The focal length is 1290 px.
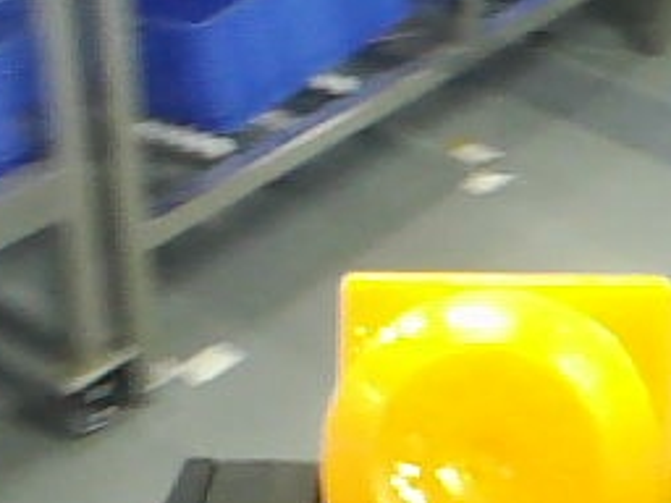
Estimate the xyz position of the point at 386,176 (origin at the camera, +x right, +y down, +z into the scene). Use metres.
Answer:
(0.082, -0.121, 2.103)

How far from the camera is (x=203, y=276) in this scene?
74.39 inches

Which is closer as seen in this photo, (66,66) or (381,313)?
(381,313)

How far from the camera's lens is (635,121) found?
88.66 inches

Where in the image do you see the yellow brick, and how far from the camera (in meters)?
[499,404], 0.095 meters

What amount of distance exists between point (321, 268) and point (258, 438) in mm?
354

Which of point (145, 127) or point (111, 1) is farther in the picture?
point (145, 127)

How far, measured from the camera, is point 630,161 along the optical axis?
2.141 meters

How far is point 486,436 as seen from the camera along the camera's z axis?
0.312 feet

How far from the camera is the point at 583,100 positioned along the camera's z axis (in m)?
2.310

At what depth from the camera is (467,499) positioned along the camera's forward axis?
9.5 cm

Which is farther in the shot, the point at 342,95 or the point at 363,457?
the point at 342,95

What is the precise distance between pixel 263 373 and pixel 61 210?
40.4 cm

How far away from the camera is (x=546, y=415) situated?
0.312ft

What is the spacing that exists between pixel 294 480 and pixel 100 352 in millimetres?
1493

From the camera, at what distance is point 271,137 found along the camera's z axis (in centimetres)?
170.4

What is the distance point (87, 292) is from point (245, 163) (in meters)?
0.263

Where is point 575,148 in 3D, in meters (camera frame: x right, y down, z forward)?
(0.406, -0.176, 2.179)
